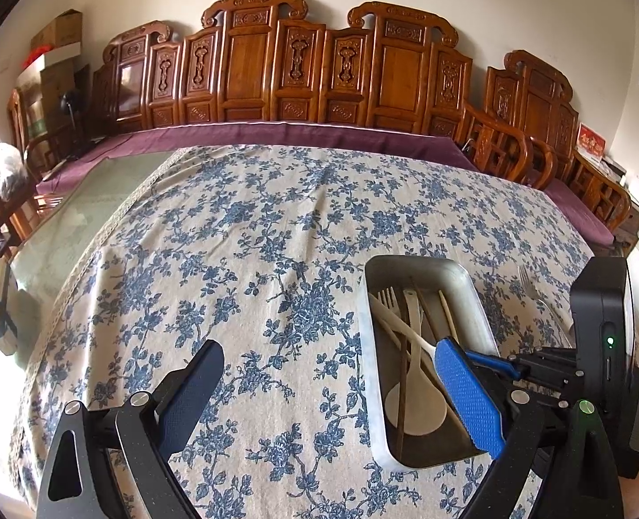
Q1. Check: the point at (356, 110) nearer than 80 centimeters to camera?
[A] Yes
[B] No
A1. [B]

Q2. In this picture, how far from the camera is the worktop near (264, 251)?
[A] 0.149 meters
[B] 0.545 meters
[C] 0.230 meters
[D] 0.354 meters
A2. [D]

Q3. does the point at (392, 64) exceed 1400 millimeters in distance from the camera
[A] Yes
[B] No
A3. [B]

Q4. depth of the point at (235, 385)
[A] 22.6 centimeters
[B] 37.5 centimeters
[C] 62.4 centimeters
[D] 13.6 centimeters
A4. [A]

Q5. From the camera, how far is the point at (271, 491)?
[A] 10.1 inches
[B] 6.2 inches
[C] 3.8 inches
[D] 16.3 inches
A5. [B]

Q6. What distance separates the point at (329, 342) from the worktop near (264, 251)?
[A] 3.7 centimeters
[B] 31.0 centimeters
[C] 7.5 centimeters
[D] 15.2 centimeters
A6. [D]

